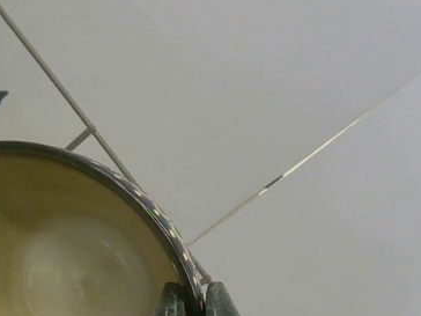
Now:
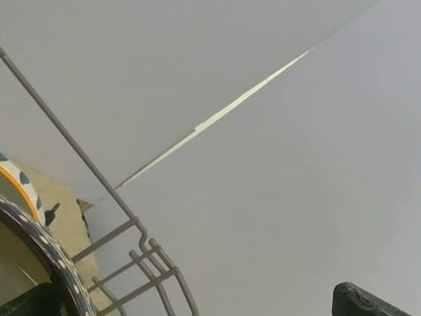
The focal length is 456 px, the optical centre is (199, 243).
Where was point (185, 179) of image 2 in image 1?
[245, 240]
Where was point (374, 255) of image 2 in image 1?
out of view
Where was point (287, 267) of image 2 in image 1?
out of view
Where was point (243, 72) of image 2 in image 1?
[300, 134]
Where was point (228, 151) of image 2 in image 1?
[288, 210]
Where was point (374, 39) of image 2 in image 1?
out of view
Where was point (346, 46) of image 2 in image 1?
[405, 103]
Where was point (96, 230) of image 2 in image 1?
hidden
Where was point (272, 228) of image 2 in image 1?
[335, 285]
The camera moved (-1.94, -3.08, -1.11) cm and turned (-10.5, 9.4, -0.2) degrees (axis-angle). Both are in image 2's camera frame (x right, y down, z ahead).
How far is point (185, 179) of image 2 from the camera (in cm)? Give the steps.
In image 1: (245, 240)
Lens distortion: small
With the camera's turn undone = (245, 240) rotated by (10.5, -9.4, 0.2) degrees = (170, 155)
Parallax in y = 155 - 179 = -24 px
Pixels from centre = 155 - 243 = -88 px
Depth = (focal length * move down - pixels from centre * move ahead) / parallax = (456 * (-3.08) - (-88) * (-1.11)) / (-24) = (-1404.48 - 97.68) / (-24) = -1502.16 / (-24) = 62.6 cm
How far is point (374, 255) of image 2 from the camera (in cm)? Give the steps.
In image 1: out of view, so can't triangulate
Estimated depth ~ 48.2 cm
